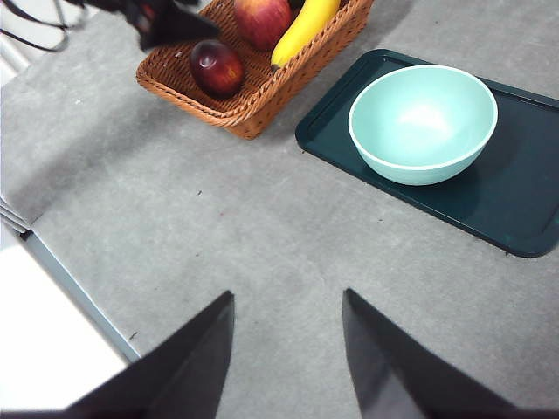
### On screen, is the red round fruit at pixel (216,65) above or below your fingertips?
Above.

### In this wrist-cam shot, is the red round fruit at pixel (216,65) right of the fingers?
No.

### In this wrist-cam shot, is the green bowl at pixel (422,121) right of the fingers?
Yes.

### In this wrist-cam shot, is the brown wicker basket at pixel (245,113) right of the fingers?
No.

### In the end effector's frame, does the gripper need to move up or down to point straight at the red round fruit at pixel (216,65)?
up

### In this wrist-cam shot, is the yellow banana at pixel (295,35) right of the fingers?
Yes.

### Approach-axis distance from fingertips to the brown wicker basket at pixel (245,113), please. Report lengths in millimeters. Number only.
295

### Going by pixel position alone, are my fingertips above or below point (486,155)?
Below.

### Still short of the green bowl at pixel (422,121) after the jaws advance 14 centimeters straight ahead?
Yes.

